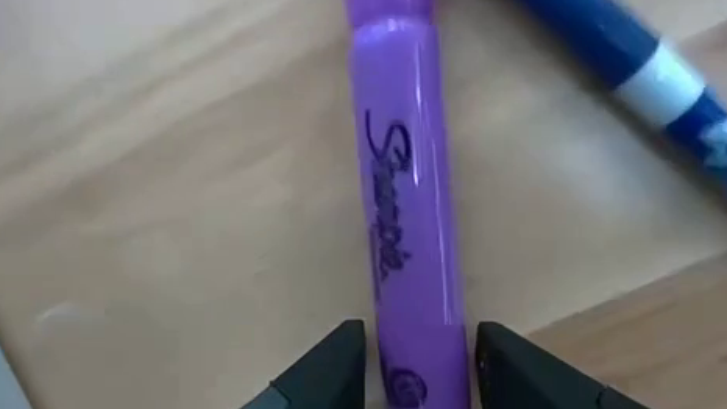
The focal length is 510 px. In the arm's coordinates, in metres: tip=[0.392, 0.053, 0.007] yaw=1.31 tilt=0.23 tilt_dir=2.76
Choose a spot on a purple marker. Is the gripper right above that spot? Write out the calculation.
Purple marker: pixel (395, 46)
Where the gripper would land: (429, 349)
Offset right in the picture ~ -0.008 m
Offset up in the picture ~ 0.059 m
Picture right, in the arm's axes = (cos(yaw), sin(yaw)) = (cos(1.31), sin(1.31)) = (0.258, 0.966)
Picture up, in the arm's axes = (-sin(yaw), cos(yaw)) = (-0.966, 0.258)
Move = offset right * picture right + offset up * picture up = -0.008 * (0.258, 0.966) + 0.059 * (-0.966, 0.258) = (-0.059, 0.007) m
Target = tip + move = (0.392, 0.053) + (-0.059, 0.007) = (0.333, 0.060) m
Distance to move = sqrt((-0.059)**2 + 0.007**2) = 0.059 m
Lined up (within 0.02 m)? 0.059 >= 0.02, so no
